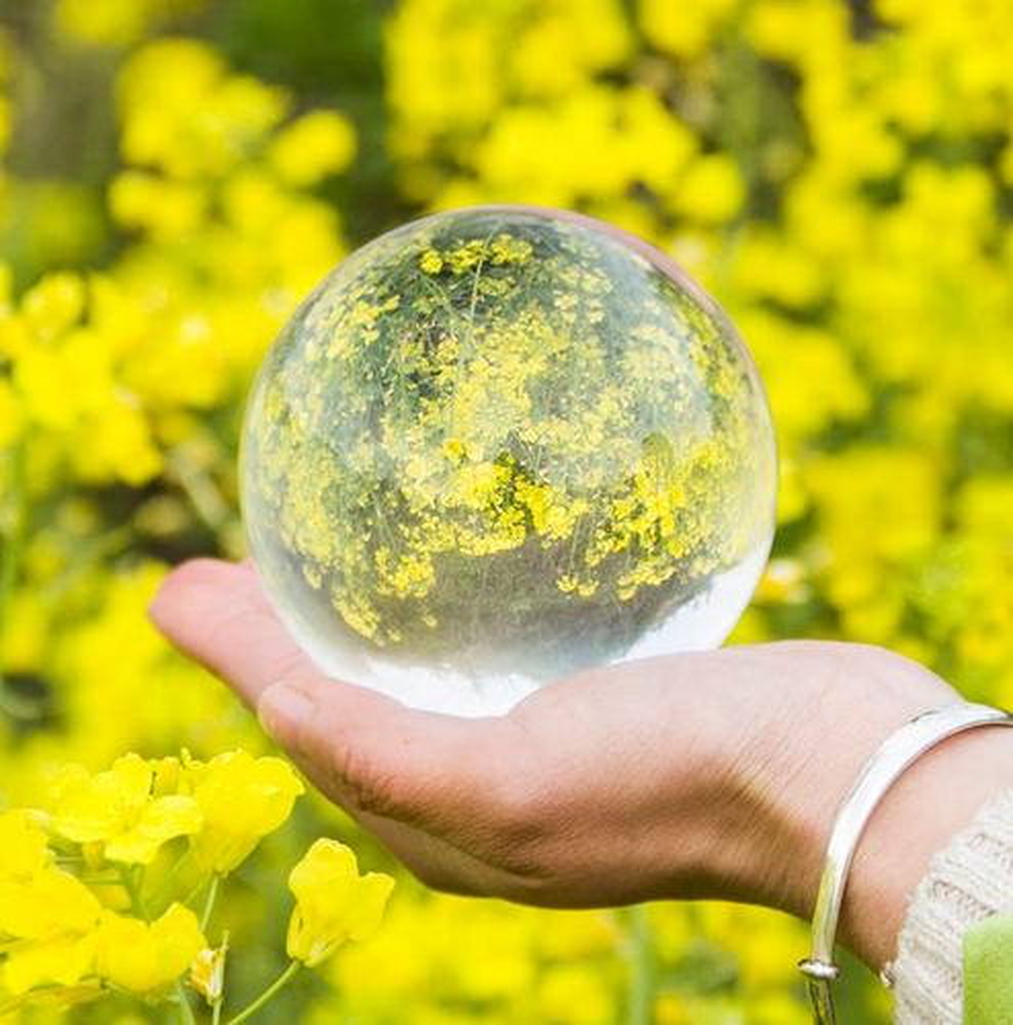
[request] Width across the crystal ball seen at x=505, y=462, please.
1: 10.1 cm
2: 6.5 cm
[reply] 1
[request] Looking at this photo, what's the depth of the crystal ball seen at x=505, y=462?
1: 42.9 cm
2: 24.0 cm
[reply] 1
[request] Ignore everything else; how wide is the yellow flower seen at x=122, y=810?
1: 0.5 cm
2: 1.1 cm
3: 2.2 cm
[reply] 3
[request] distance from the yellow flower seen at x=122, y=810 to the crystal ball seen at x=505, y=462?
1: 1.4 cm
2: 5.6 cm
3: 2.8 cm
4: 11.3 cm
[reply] 4
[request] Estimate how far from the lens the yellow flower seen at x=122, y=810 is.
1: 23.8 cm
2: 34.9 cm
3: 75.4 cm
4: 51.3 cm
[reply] 2
